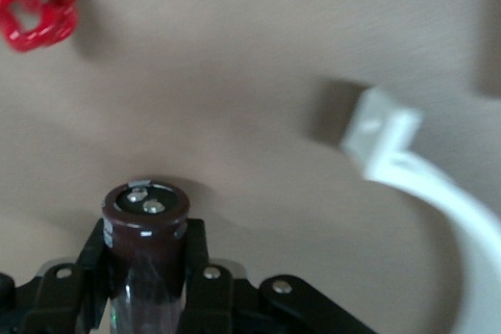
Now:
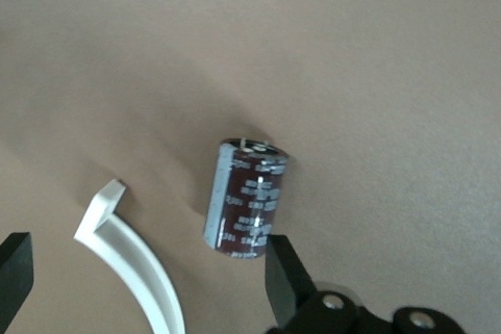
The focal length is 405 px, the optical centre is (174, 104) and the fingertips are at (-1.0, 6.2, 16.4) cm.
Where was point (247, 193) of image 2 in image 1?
out of view
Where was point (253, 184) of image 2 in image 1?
out of view
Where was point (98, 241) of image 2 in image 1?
[405, 174]
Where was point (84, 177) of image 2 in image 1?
[320, 104]
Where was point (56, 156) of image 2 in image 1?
[272, 89]
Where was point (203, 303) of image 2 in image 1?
out of view
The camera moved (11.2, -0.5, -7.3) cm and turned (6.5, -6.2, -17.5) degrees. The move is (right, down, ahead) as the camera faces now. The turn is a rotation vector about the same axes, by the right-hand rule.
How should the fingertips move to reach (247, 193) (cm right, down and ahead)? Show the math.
Match in image 1: out of view, so can't triangulate
Estimated depth ~ 16.8 cm
Right of the camera = (x - centre x) * depth / focal length = (247 - 174) * 16.8 / 405 = 3.0 cm
Down from the camera = (y - centre y) * depth / focal length = (193 - 104) * 16.8 / 405 = 3.7 cm
Offset = (right, down, depth) - fingertips = (3.0, 3.7, 16.8) - (-1.0, 6.2, 16.4) = (4.0, -2.5, 0.4) cm
Between the fingers? no
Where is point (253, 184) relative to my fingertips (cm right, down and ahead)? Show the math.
Match in image 1: out of view, so can't triangulate
Estimated depth ~ 16.7 cm
Right of the camera = (x - centre x) * depth / focal length = (253 - 174) * 16.7 / 405 = 3.3 cm
Down from the camera = (y - centre y) * depth / focal length = (184 - 104) * 16.7 / 405 = 3.3 cm
Offset = (right, down, depth) - fingertips = (3.3, 3.3, 16.7) - (-1.0, 6.2, 16.4) = (4.3, -2.9, 0.3) cm
Between the fingers? no
